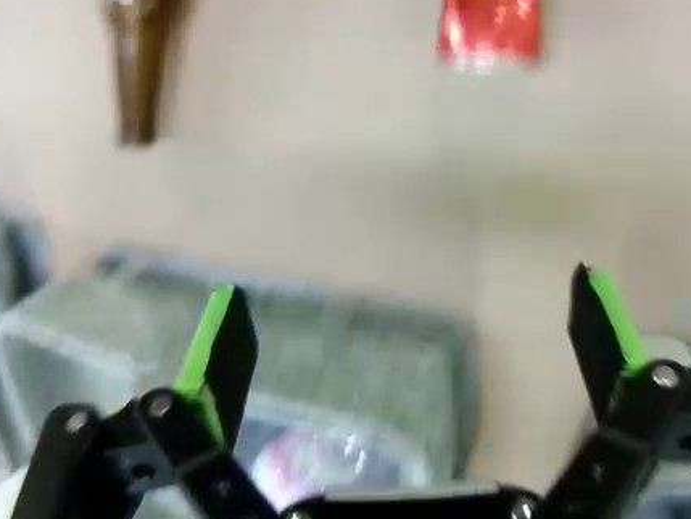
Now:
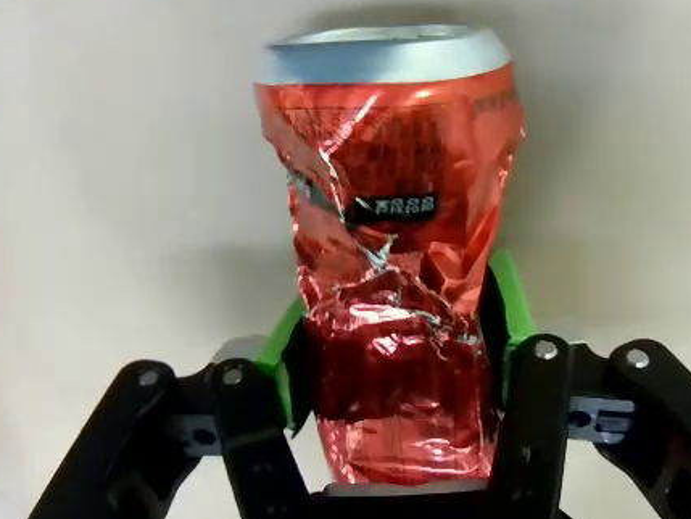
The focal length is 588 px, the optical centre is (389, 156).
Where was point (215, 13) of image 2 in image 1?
out of view
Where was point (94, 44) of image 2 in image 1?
out of view
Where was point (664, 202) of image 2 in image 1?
out of view
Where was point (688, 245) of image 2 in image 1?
out of view
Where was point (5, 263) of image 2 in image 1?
out of view
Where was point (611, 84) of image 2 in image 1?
out of view
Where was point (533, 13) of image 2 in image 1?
out of view
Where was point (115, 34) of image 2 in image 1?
out of view
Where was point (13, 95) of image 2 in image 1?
out of view
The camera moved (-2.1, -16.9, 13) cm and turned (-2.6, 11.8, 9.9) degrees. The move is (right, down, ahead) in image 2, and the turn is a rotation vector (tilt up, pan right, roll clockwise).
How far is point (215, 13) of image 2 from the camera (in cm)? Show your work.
Same point in image 1: out of view, so can't triangulate
Depth by eye ~ 14.6 cm
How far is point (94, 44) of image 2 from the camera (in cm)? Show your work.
Same point in image 1: out of view, so can't triangulate
Depth by eye ~ 15.0 cm
